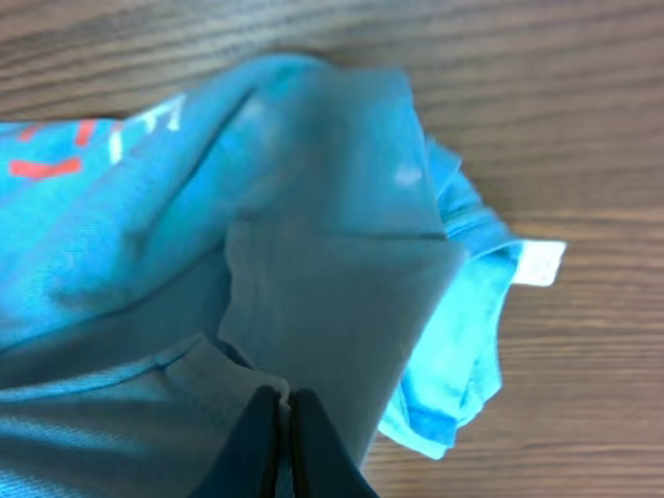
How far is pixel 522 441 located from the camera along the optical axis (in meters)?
0.315

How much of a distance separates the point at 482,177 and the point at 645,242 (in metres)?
0.097

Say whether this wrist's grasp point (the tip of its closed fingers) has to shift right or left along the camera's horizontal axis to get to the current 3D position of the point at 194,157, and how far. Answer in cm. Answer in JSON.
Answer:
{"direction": "left", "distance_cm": 5.7}

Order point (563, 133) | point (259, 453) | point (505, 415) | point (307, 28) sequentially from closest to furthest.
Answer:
point (259, 453)
point (307, 28)
point (563, 133)
point (505, 415)

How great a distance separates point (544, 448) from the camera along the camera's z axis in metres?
0.318

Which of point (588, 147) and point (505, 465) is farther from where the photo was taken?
point (505, 465)

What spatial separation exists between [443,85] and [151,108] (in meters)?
0.141

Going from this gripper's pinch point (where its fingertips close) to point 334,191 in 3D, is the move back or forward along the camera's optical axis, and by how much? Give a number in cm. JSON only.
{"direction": "forward", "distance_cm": 11.1}

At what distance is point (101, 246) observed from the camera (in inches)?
8.56

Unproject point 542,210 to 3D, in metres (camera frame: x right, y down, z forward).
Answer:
(0.108, -0.020, 0.243)

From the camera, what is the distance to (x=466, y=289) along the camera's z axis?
0.784 feet

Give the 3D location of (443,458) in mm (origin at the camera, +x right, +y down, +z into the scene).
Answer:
(76, 146, 321)

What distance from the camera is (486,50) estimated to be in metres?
0.209

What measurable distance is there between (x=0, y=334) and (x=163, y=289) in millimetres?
93

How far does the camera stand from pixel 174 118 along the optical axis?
0.692ft

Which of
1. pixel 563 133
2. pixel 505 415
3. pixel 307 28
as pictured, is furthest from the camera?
pixel 505 415

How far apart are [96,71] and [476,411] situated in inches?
11.19

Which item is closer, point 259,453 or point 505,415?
point 259,453

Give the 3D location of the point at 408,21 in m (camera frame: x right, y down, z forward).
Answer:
(0.034, -0.101, 0.202)

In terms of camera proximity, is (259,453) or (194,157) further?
(194,157)

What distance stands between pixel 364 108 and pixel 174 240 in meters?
0.114

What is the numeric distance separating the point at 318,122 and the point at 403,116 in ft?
0.125

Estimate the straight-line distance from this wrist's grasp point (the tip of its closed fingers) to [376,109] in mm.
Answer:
150

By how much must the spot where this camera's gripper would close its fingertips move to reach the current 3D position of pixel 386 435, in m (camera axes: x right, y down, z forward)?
(0.044, 0.082, 0.191)

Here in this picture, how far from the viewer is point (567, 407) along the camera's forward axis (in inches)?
11.90

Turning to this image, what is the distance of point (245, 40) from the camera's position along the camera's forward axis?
0.665ft

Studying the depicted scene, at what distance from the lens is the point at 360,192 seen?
20.3 cm
